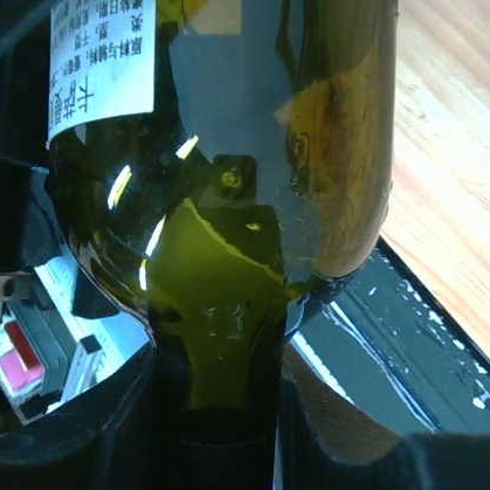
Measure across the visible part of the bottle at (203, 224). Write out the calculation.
True size ≈ 6.3 cm
Opposite edges: (58, 219), (377, 231)
Apparent size = √((377 - 58)² + (231 - 219)²) = 319 px
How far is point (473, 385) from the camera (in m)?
0.338
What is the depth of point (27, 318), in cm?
336.9
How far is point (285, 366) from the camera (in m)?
0.112
